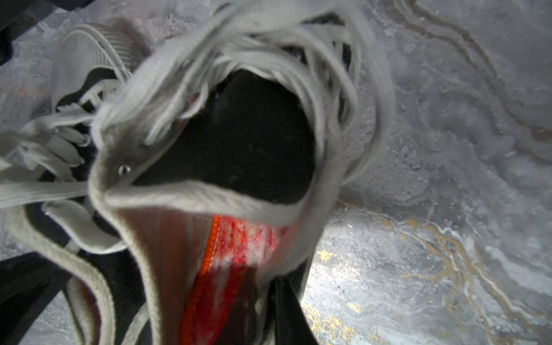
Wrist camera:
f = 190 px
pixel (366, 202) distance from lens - 5.2 inches
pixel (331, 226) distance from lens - 5.5 inches
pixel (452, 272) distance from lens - 4.8 inches
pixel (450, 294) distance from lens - 4.9 inches
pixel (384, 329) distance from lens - 5.3 inches
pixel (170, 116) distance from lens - 3.4 inches
